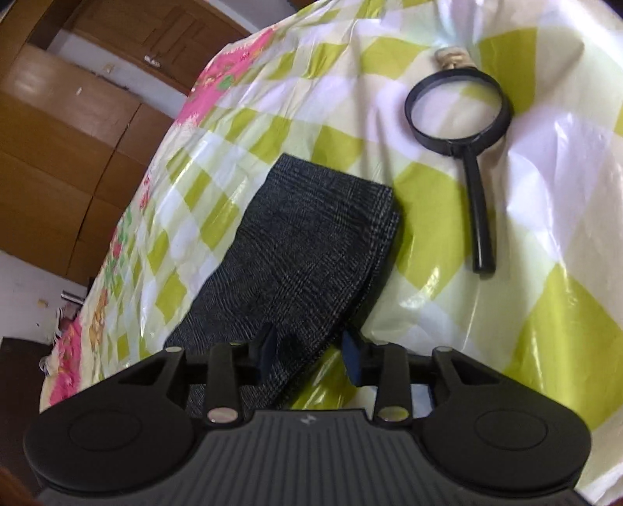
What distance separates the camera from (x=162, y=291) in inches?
13.54

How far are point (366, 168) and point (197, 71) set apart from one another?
2.785 meters

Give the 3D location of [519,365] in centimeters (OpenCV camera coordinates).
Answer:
(7.7, 3.8, 7.9)

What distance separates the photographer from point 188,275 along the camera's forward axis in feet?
1.034

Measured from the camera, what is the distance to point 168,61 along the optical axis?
194.2 cm

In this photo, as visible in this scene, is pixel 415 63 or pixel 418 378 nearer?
pixel 418 378

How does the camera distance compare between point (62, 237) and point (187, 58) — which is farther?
point (187, 58)

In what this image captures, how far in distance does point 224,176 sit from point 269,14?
2.520m

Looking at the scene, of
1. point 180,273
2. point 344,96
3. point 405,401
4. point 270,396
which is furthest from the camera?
point 180,273

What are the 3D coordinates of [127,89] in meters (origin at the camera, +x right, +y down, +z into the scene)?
(-1.592, -1.508, 1.868)

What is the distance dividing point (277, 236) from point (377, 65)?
16.1 centimetres

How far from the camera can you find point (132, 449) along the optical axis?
0.039m

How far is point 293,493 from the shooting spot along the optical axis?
0.036 meters

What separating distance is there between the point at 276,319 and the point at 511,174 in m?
0.143

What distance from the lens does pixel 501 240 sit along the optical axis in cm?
10.6

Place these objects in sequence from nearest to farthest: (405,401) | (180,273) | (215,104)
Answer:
(405,401) < (180,273) < (215,104)

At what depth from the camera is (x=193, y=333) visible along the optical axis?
8.30 inches

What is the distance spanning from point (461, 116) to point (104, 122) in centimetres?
235.6

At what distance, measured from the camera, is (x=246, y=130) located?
13.69 inches

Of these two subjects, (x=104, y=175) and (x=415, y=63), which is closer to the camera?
(x=415, y=63)

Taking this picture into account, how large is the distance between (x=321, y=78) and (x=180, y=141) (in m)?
0.490

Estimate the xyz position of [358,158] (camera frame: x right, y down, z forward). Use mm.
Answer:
(35, -69, 187)

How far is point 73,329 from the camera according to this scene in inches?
44.55
